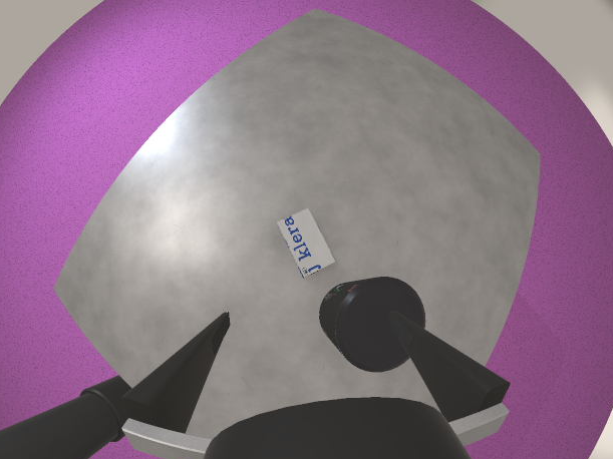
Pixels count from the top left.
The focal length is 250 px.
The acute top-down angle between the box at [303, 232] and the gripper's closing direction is 64 deg.
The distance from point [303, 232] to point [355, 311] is 132 mm.
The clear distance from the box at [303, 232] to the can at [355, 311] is 24 mm.
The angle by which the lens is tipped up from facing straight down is 14 deg.
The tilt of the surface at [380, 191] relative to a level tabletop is 0 deg.
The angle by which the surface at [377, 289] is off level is 1 deg.
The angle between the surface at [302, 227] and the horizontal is 0 deg.
